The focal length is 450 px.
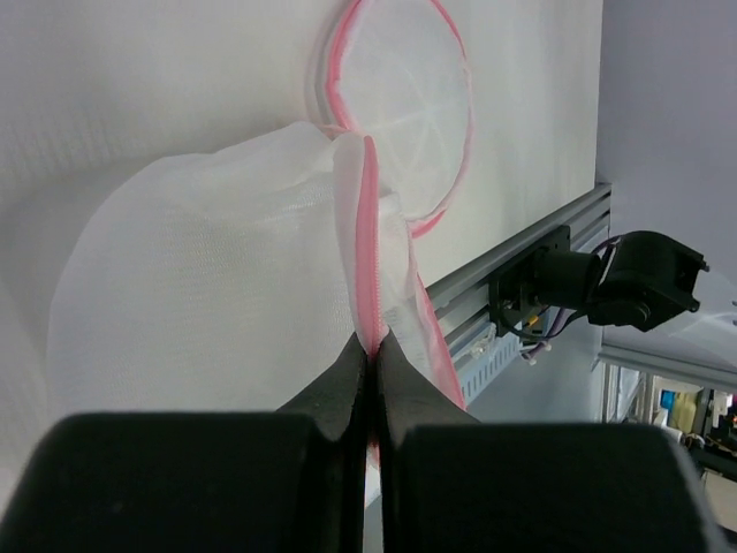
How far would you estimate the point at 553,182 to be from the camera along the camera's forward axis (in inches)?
21.12

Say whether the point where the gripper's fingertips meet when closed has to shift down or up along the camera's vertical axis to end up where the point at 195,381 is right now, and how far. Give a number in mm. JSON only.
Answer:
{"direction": "down", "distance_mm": 29}

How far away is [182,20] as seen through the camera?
192 mm

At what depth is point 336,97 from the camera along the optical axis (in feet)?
0.861

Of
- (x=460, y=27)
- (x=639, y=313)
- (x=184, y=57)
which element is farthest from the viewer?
(x=639, y=313)

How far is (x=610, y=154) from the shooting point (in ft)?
2.261

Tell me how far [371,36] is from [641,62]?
20.85 inches

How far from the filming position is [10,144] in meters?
0.155

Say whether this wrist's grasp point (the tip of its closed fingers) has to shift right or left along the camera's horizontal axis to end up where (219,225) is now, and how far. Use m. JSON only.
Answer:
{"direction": "left", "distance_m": 0.070}

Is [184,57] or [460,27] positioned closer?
[184,57]

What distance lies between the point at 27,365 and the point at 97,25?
0.131 meters

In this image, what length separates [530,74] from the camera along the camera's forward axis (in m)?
0.447

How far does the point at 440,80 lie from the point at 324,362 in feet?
0.737

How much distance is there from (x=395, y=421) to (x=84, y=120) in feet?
0.562

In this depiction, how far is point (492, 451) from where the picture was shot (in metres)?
0.033

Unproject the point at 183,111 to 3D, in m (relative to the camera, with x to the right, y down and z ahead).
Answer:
(-0.085, -0.074, 0.198)

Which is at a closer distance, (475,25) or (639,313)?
(475,25)

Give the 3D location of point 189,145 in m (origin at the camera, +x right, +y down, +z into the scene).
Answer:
(-0.084, -0.060, 0.202)

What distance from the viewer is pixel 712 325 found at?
0.390m

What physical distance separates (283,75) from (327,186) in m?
0.061

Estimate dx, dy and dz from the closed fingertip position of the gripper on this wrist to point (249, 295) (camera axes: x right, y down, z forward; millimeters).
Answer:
(-60, -10, 74)

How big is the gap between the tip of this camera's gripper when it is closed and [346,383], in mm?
54

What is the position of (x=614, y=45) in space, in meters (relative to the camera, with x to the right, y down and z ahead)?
(0.338, -0.328, 0.629)

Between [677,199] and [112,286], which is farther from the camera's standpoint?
[677,199]

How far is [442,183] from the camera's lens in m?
0.359

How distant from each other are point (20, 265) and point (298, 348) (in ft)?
0.425

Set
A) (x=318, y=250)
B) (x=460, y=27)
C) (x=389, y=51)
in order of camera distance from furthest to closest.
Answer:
(x=460, y=27) > (x=389, y=51) > (x=318, y=250)
